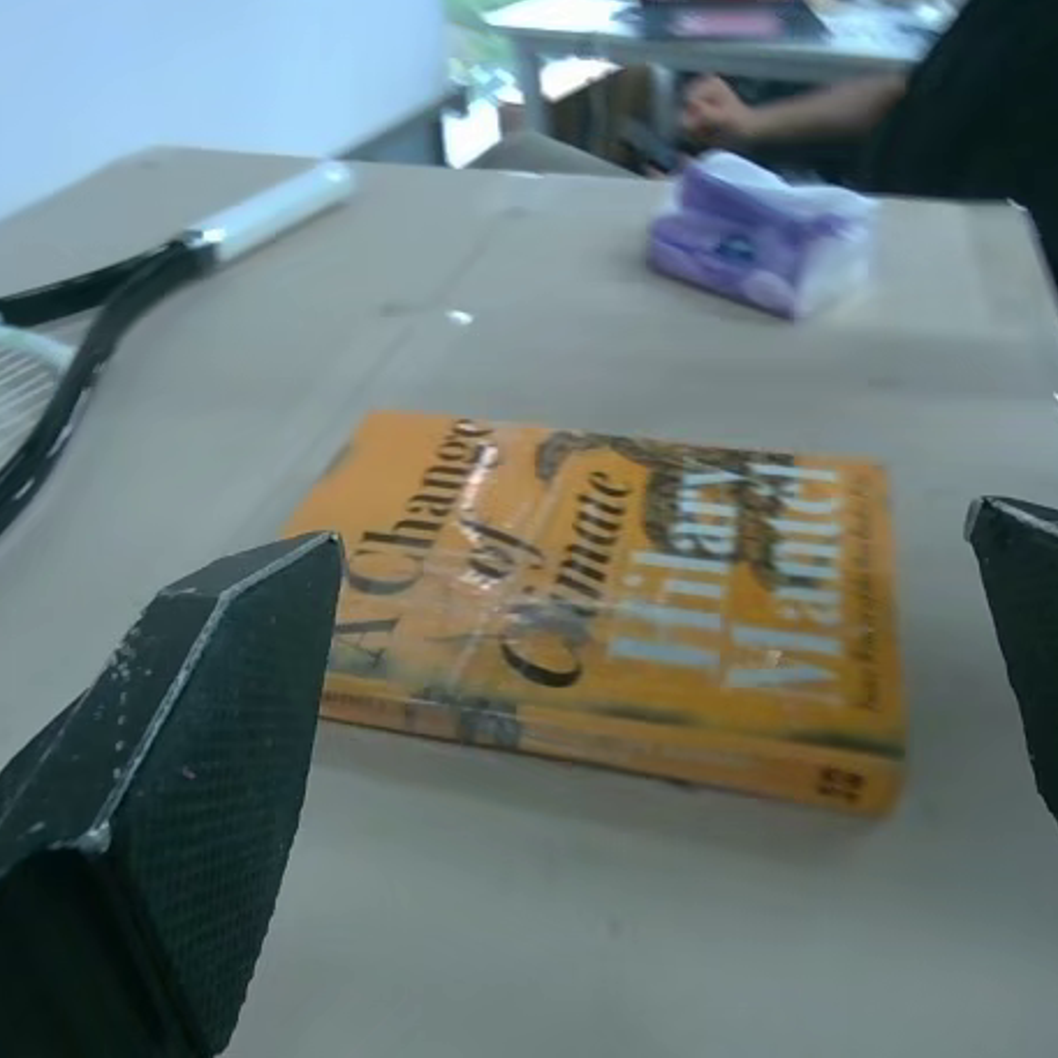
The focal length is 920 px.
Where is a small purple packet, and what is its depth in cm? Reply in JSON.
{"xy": [762, 232], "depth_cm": 52.8}
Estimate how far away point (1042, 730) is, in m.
0.088
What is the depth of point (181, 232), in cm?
58.6
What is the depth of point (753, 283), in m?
0.540
